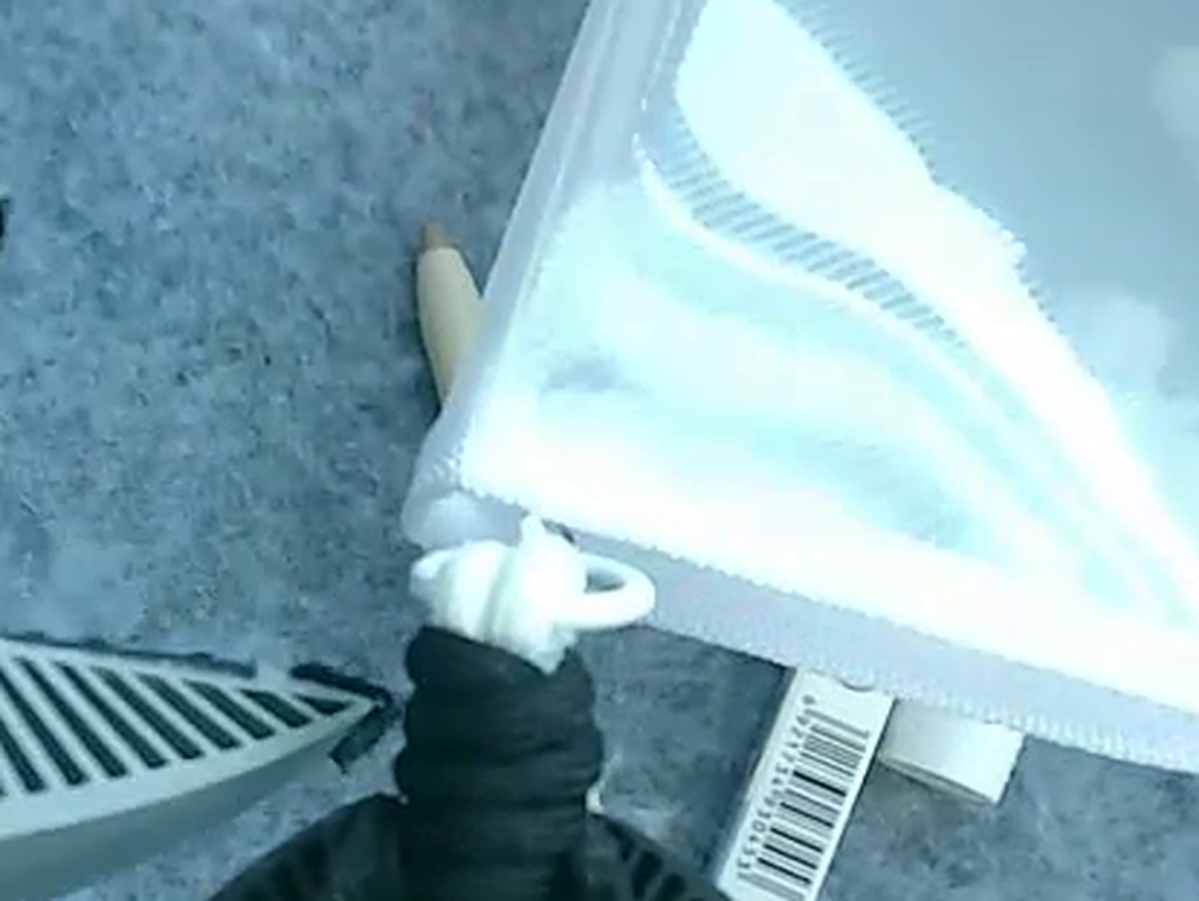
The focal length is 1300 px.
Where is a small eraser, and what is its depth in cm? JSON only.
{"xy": [954, 754], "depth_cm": 19.6}
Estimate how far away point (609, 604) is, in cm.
12.1
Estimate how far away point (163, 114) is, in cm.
22.2
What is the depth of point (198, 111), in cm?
22.2
